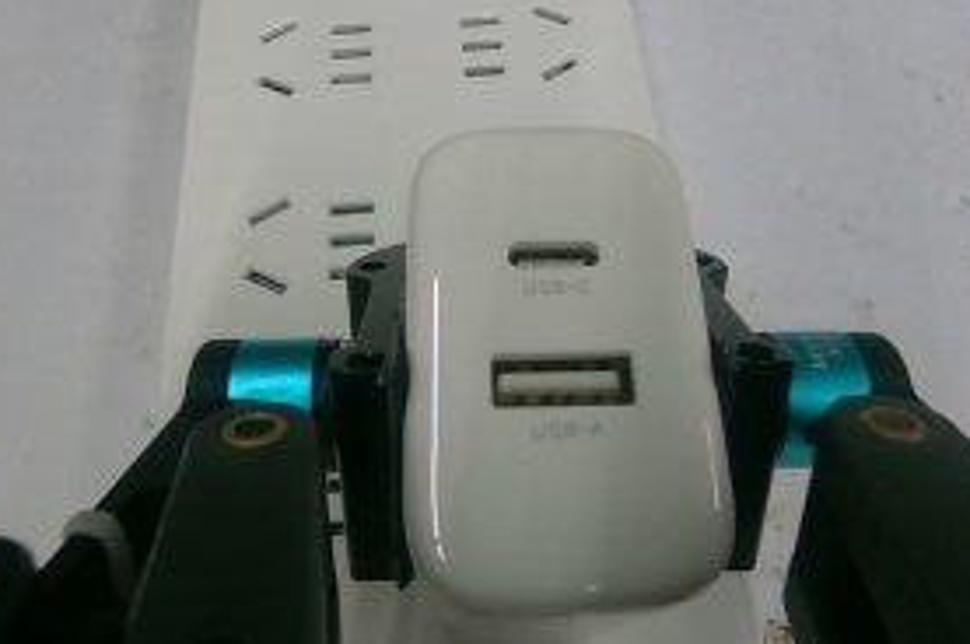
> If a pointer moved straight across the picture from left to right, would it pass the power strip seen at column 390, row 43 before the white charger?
yes
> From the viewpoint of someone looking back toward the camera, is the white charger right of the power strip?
no
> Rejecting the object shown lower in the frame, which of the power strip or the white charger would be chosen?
the power strip
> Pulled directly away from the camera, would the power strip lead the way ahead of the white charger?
yes
